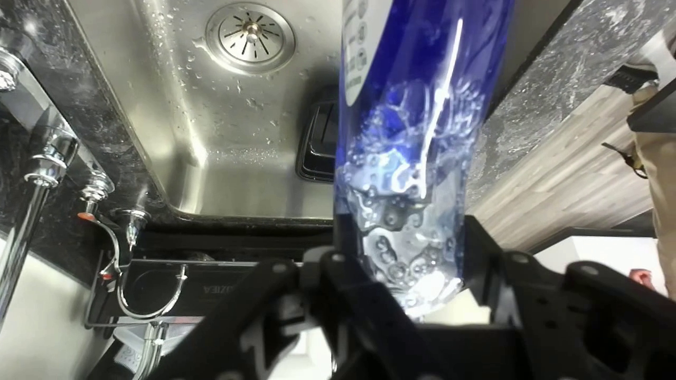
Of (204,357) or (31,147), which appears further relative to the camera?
(31,147)

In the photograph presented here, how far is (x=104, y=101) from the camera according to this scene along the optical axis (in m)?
0.392

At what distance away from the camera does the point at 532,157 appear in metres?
2.244

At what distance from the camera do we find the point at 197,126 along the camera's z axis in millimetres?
657

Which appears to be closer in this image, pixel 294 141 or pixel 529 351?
pixel 529 351

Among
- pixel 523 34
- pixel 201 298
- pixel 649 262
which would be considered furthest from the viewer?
pixel 649 262

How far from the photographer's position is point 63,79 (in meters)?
0.364

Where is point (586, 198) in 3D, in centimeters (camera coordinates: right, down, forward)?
(175.8, 4.7, 274.5)

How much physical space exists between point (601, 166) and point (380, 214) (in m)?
2.711

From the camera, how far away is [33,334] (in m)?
0.509

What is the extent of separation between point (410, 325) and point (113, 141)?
1.539 feet

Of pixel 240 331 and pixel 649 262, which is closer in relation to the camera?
pixel 240 331

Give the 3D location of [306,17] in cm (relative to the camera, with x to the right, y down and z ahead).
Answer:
(-3.9, -21.7, 48.0)

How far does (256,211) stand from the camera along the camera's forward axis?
27.70 inches

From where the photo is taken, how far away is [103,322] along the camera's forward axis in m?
0.599

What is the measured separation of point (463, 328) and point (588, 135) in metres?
2.392

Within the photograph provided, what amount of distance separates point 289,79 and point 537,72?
338 millimetres

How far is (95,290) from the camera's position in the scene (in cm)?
61.0

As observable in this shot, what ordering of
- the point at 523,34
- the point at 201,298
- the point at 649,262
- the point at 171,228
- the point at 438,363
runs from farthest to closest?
the point at 649,262 > the point at 171,228 > the point at 201,298 > the point at 523,34 > the point at 438,363

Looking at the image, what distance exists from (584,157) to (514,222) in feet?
3.159

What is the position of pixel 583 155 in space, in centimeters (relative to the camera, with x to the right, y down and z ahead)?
(142.3, -20.9, 225.0)

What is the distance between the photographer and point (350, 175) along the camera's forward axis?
15.8cm

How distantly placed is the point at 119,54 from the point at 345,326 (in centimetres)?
42.5
